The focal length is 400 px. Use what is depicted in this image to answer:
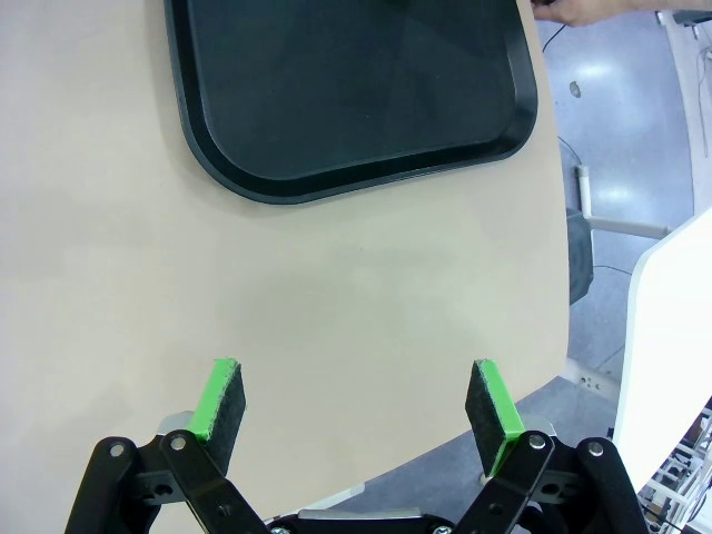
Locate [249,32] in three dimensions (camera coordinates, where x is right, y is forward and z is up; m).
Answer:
(-0.064, 0.205, 0.146)

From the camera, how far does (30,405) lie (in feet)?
0.623

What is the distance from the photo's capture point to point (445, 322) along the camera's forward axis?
30.4 centimetres

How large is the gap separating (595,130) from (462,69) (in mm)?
1640

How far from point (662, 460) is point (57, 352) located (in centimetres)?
112.7

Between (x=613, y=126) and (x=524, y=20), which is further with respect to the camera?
(x=613, y=126)

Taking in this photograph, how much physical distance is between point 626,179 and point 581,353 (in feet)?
2.902

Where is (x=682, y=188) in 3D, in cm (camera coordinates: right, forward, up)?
(210.5, 194.2, 57.0)

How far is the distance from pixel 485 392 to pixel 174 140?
0.669 ft

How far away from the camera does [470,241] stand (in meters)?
0.298

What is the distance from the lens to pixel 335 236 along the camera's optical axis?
0.256 metres

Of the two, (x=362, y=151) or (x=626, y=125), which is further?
(x=626, y=125)

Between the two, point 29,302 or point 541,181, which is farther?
point 541,181

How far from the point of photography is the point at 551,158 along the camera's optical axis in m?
0.320

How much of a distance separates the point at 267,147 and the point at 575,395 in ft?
6.755

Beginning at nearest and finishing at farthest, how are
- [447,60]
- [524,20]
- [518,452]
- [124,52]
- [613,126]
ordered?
1. [518,452]
2. [124,52]
3. [447,60]
4. [524,20]
5. [613,126]

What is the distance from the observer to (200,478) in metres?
0.075

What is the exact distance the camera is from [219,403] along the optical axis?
104 millimetres

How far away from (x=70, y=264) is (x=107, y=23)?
14.6 cm

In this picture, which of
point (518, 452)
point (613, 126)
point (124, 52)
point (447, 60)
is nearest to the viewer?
point (518, 452)

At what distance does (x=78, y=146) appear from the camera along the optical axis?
182 mm

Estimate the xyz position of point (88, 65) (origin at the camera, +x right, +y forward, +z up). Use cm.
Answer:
(-15.6, 17.3, 12.3)

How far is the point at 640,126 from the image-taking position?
1637 mm
